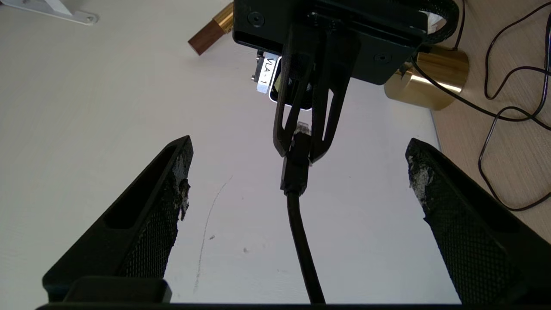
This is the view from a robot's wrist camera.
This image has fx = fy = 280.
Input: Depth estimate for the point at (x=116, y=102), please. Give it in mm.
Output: 464 millimeters.
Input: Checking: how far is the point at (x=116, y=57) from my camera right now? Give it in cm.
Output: 51.5 centimeters.
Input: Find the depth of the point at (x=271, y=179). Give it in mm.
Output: 448 millimeters.
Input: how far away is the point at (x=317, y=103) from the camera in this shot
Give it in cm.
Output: 14.6 centimeters.
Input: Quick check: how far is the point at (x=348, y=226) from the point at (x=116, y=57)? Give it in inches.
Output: 20.0 inches.
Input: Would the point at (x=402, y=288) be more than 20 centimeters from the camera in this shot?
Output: Yes.
